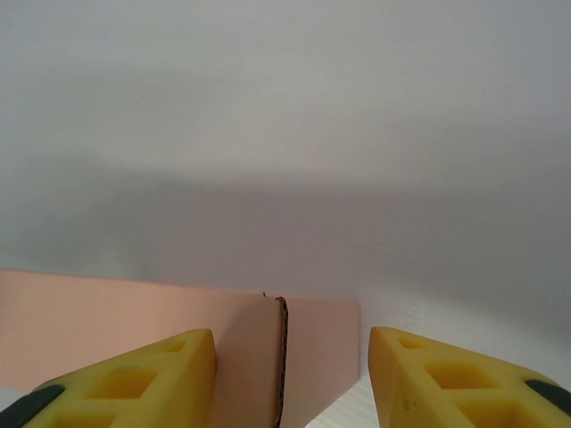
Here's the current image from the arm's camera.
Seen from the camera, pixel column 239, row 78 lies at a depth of 240 mm.
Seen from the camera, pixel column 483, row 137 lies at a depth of 172 mm.
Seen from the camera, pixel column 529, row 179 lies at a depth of 160 mm.
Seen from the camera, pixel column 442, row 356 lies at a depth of 73 mm.
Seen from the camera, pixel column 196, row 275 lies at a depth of 216 mm.
